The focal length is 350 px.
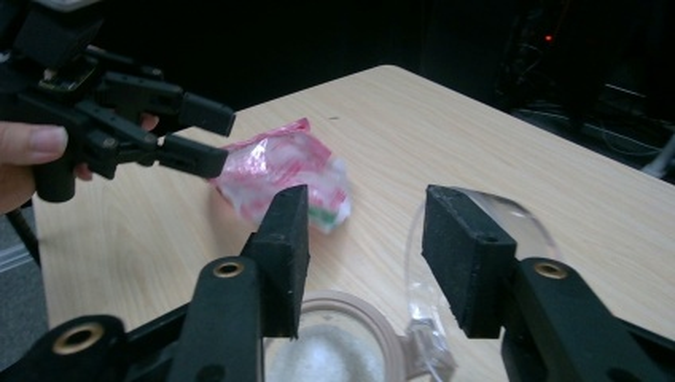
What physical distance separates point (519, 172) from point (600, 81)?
4.216ft

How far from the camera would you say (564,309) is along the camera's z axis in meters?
0.06

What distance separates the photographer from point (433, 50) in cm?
154.7

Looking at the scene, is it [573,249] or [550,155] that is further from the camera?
[550,155]

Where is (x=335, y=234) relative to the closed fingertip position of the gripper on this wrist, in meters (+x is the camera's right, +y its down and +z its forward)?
(-0.011, 0.037, 0.233)

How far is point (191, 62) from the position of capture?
1036mm

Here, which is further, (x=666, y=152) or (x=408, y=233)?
(x=666, y=152)

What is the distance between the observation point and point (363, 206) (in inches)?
14.82

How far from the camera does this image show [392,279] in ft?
1.00

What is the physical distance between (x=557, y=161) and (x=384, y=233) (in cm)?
26.3

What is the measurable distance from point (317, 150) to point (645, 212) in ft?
1.18

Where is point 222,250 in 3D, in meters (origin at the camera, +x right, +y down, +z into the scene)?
(-0.110, 0.058, 0.331)

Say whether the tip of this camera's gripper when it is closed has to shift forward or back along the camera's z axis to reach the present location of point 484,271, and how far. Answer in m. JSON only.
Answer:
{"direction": "back", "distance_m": 0.040}

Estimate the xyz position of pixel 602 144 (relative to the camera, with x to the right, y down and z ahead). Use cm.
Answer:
(120.6, -21.2, 155.8)

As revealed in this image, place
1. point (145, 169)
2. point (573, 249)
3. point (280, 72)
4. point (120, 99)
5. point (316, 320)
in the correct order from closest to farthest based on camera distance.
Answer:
point (316, 320)
point (120, 99)
point (573, 249)
point (145, 169)
point (280, 72)

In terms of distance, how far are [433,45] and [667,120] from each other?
1.14 metres

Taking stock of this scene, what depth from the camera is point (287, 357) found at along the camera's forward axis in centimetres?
19.3

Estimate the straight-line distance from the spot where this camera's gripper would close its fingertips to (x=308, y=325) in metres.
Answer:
0.12

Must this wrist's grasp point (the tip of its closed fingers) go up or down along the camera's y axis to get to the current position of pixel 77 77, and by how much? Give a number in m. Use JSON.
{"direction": "up", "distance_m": 0.074}

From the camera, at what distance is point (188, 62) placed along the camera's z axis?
1.03 metres

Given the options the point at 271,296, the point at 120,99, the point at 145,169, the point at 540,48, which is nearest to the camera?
the point at 271,296

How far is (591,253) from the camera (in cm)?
32.6

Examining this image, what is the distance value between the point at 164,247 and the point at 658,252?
47.2cm

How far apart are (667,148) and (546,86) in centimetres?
62.4

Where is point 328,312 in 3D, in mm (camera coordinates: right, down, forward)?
(-5, 69, 194)

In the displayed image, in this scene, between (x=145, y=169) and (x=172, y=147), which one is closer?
(x=172, y=147)

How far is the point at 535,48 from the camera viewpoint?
173.3cm
